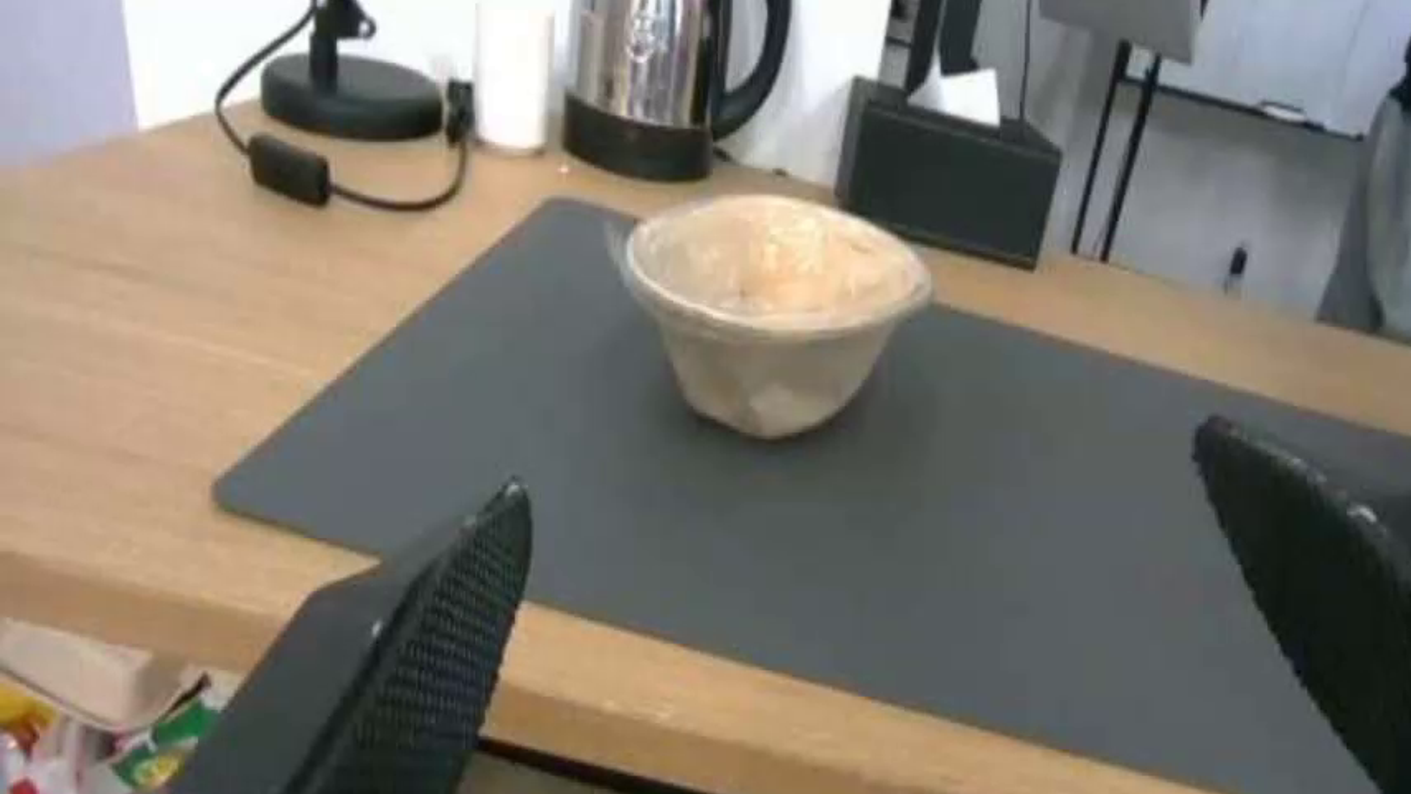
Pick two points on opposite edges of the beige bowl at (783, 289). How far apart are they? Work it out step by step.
Real size ≈ 14.0 cm
Endpoints: (738, 196), (841, 407)
Apparent size = √((841 − 738)² + (407 − 196)²) = 235 px
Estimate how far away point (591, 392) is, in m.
0.425
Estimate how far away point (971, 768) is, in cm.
27.9
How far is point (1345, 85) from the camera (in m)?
2.546
